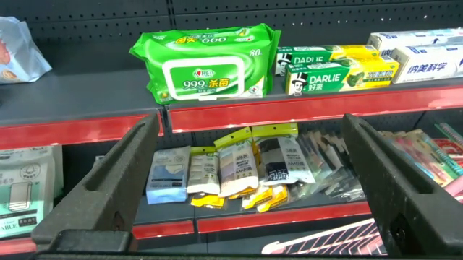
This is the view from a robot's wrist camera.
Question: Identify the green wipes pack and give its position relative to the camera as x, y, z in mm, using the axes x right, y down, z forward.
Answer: (-35, -96, 349)

